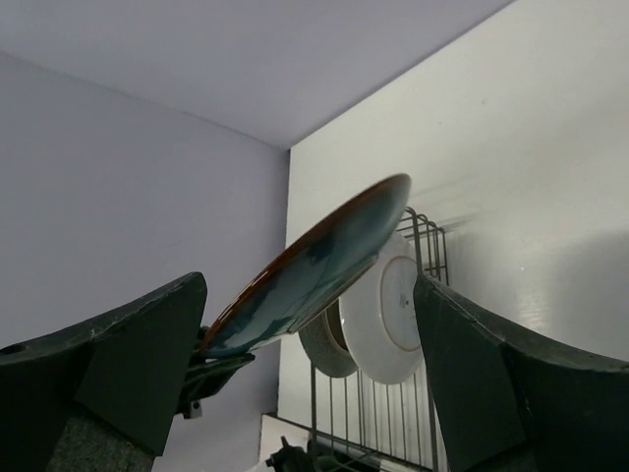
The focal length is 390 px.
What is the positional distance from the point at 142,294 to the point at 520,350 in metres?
0.877

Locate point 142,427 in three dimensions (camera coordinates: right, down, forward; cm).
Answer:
(-4.7, 5.0, 9.9)

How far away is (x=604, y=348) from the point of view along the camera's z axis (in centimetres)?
42.1

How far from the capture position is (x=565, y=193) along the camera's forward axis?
1.584 feet

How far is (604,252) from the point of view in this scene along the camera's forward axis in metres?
0.437

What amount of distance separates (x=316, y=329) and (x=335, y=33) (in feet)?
1.677

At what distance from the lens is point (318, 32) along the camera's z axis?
682 millimetres

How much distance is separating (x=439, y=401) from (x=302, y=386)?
0.799m

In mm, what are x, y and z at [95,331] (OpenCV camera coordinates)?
(-52, 22, 87)

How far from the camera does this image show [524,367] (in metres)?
0.067

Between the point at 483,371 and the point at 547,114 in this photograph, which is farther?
the point at 547,114

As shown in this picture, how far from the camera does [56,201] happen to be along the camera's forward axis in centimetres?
76.4

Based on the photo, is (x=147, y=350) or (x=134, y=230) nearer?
(x=147, y=350)

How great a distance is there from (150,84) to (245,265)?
474mm

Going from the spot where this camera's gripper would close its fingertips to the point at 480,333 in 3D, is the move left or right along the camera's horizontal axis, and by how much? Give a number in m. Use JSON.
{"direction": "right", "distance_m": 0.041}

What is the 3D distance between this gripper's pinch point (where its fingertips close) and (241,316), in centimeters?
9.4

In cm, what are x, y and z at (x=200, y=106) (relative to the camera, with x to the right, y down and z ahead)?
(-29.7, -30.5, 92.6)

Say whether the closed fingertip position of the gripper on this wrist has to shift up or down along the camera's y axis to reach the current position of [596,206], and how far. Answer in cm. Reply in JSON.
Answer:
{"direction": "up", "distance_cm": 5.1}

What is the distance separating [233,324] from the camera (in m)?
0.231

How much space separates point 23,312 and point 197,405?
1.903 ft

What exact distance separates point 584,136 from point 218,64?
2.138 feet

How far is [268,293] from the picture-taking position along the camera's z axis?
8.66 inches

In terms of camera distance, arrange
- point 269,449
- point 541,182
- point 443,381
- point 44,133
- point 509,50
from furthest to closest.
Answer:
point 269,449, point 44,133, point 509,50, point 541,182, point 443,381

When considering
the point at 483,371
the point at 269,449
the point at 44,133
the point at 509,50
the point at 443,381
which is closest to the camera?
the point at 483,371

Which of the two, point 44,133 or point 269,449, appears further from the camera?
point 269,449

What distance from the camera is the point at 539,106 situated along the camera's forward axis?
1.740 ft

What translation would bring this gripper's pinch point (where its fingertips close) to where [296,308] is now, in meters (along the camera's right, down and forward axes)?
(-0.011, 0.028, 0.092)
